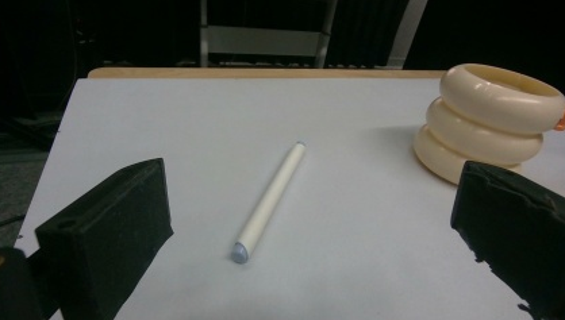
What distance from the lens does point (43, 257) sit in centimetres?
5.7

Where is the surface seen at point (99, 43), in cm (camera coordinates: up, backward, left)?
(65.0, -162.7, 102.4)

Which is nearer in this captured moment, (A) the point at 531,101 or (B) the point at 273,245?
(B) the point at 273,245

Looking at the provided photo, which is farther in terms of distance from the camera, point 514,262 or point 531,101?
point 531,101

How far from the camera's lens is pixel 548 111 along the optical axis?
0.762 ft

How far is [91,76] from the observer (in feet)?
1.381

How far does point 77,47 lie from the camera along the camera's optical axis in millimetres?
1307

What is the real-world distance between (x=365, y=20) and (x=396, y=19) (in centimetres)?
29.7

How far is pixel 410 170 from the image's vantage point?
301mm

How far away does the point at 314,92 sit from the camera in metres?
0.435

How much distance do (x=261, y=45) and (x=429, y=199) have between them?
1.744 metres

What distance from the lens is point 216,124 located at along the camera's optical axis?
1.051 feet

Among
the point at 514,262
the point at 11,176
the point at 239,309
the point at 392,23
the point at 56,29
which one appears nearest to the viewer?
the point at 514,262

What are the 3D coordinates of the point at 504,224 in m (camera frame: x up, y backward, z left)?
(-0.016, -0.071, -0.054)

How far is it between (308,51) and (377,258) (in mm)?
1907

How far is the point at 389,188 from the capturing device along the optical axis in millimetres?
272

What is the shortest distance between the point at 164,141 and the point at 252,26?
177.9 centimetres

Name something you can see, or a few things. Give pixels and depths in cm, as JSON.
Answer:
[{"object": "cup", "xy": [489, 122], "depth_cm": 24.8}, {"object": "white pen", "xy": [271, 200], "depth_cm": 22.3}]
